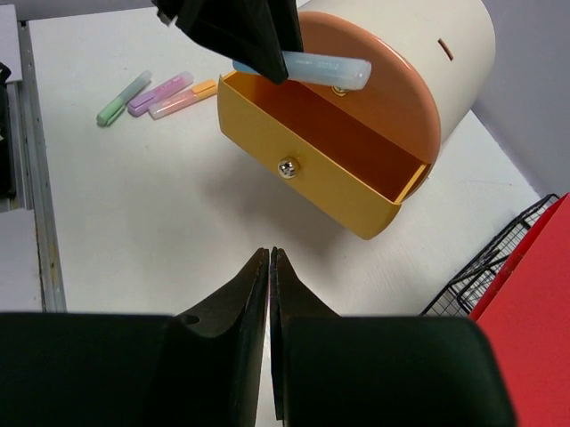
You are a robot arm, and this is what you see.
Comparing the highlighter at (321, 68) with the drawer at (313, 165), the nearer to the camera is the highlighter.
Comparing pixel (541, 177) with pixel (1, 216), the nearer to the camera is pixel (1, 216).
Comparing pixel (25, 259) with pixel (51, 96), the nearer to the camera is pixel (25, 259).
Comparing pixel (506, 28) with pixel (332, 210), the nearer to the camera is pixel (332, 210).
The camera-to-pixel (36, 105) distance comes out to 524 mm.
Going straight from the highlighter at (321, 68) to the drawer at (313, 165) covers 105 mm.
